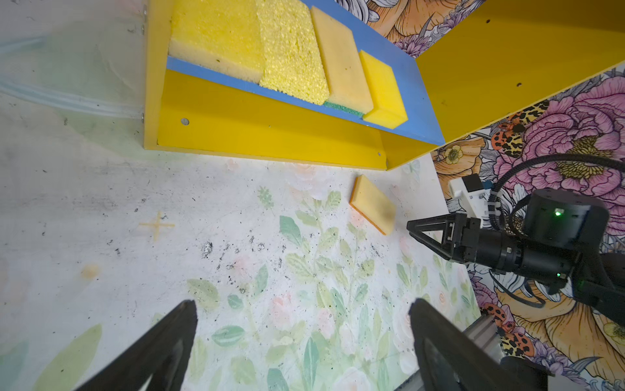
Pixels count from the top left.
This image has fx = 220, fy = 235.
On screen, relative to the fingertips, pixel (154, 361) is lower.
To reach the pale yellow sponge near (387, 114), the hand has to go right.
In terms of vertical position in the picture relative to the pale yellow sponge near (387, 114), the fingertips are further down.
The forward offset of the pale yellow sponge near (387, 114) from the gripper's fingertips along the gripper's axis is 240 mm.
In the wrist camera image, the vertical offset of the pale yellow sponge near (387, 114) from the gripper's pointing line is 38 mm up.
